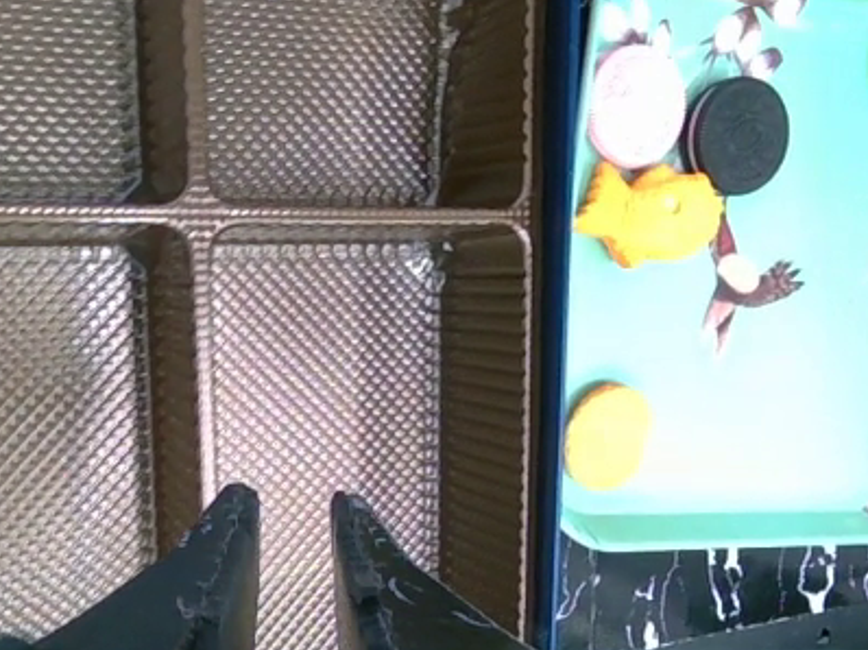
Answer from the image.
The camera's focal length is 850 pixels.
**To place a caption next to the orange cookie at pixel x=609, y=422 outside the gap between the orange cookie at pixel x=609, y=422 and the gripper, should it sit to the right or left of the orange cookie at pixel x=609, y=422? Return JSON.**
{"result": "right"}

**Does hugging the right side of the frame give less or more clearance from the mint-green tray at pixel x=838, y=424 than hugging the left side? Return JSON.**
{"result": "less"}

